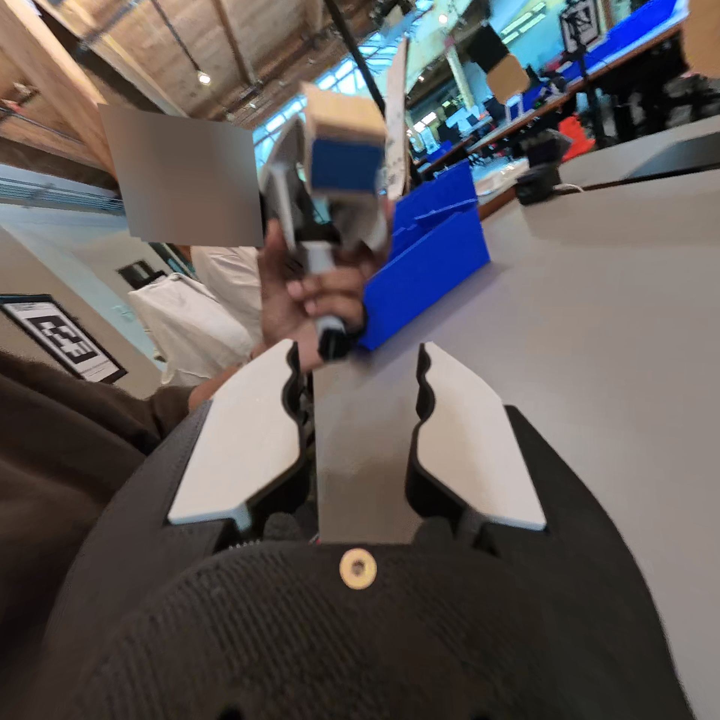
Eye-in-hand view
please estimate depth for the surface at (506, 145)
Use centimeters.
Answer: 239.5
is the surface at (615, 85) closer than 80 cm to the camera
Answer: No.
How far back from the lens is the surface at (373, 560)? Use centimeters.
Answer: 5.2
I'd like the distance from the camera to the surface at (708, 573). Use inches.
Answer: 5.1
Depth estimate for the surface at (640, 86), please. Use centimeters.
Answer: 161.0
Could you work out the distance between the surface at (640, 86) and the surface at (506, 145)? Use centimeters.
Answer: 88.6
